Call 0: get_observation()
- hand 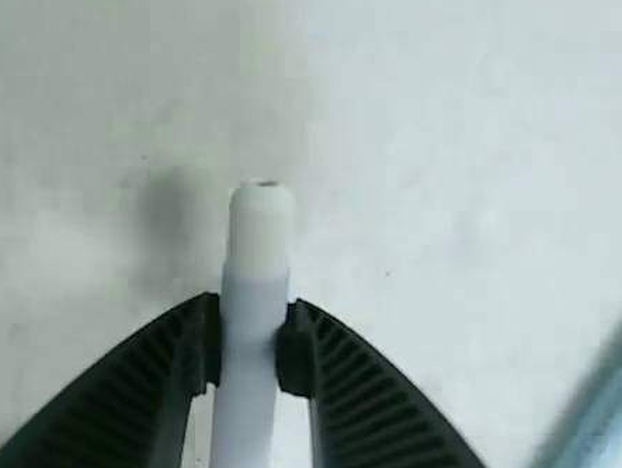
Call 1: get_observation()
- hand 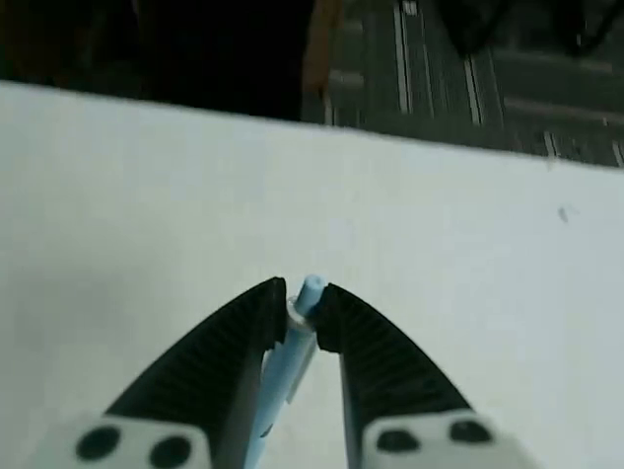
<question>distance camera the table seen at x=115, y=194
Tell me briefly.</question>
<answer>Estimated at 35.8 cm.</answer>
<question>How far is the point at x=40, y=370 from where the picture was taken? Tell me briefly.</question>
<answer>Its depth is about 29.2 cm.</answer>
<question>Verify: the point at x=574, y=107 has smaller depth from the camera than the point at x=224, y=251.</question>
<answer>No.</answer>
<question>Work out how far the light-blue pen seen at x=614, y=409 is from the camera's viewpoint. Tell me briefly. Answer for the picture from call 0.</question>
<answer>16.6 cm from the camera.</answer>
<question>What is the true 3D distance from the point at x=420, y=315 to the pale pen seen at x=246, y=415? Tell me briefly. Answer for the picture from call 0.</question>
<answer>Best guess: 4.9 cm.</answer>
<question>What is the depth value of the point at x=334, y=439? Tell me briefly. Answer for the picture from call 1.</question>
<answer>29.5 cm, roughly.</answer>
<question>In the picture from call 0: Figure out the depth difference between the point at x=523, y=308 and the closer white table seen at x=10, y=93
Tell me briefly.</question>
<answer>Around 2.4 cm deeper.</answer>
